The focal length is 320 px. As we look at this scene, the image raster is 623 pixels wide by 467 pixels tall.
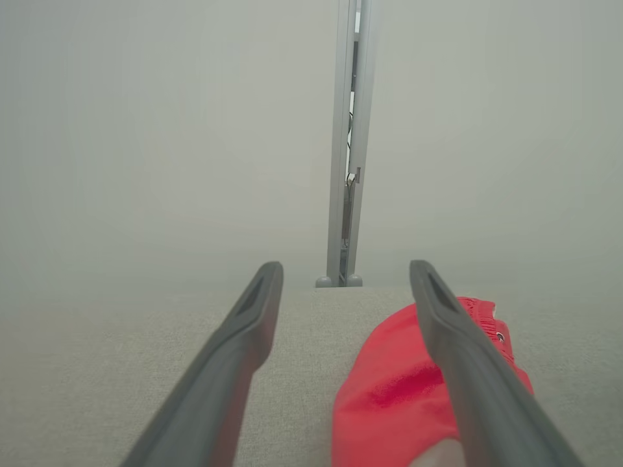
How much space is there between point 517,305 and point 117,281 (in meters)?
0.791

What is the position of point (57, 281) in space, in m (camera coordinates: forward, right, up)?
(0.745, -0.552, -0.105)

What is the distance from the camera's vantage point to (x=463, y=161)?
2.231 feet

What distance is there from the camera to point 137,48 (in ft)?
1.949

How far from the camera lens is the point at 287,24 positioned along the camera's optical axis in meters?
0.586

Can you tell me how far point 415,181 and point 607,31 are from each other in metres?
0.502

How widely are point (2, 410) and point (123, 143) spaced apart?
501mm

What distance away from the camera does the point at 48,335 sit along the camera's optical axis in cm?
36.6

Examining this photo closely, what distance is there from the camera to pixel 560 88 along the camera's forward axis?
0.625m

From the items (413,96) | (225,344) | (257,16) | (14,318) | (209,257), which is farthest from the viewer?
(209,257)

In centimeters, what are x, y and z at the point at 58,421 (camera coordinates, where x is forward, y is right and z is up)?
(25.5, -19.6, -14.6)

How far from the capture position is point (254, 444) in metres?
0.230

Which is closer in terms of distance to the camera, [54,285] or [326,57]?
[326,57]

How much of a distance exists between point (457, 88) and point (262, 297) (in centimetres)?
69.9

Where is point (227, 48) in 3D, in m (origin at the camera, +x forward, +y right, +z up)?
(0.598, -0.148, 0.327)

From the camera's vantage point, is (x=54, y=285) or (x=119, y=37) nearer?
(x=119, y=37)

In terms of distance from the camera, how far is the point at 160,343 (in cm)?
34.7

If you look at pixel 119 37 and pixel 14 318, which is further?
pixel 119 37

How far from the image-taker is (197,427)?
56 mm

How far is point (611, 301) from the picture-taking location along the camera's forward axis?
430mm

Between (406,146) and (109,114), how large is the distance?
0.569 meters

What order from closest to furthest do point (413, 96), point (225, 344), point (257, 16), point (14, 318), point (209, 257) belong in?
point (225, 344)
point (14, 318)
point (257, 16)
point (413, 96)
point (209, 257)

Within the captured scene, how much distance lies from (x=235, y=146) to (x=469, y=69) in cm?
49.0
